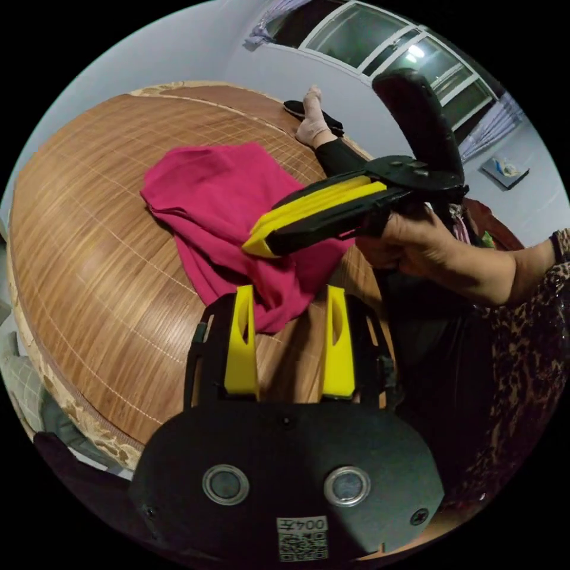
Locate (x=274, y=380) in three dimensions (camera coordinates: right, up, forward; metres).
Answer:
(-0.015, -0.110, 0.186)

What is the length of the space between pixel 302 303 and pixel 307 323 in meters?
0.031

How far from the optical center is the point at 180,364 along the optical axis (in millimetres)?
145

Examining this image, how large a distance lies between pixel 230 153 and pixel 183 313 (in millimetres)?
305

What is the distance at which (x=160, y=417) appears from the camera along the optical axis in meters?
0.111

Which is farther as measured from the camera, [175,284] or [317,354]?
[317,354]

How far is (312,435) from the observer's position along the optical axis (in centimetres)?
4.2

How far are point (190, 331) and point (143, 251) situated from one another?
0.123 metres

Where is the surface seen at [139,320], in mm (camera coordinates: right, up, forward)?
(-162, -33, 139)

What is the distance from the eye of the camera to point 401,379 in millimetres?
309

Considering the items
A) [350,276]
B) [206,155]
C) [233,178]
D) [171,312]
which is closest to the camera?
[171,312]

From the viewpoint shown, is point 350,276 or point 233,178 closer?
point 233,178

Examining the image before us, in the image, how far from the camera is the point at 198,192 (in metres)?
0.211

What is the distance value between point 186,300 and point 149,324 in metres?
0.051

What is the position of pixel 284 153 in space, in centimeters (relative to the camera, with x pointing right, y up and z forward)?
(-0.8, 40.1, 39.4)

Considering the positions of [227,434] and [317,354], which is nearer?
[227,434]

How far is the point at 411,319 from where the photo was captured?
0.311m

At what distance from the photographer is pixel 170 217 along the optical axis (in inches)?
7.00

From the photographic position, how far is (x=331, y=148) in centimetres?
44.0

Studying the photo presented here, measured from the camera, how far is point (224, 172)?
0.798 ft

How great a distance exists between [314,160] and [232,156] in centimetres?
34.1

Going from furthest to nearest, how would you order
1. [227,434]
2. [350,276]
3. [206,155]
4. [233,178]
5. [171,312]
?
1. [350,276]
2. [233,178]
3. [206,155]
4. [171,312]
5. [227,434]

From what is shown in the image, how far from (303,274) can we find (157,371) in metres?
0.223
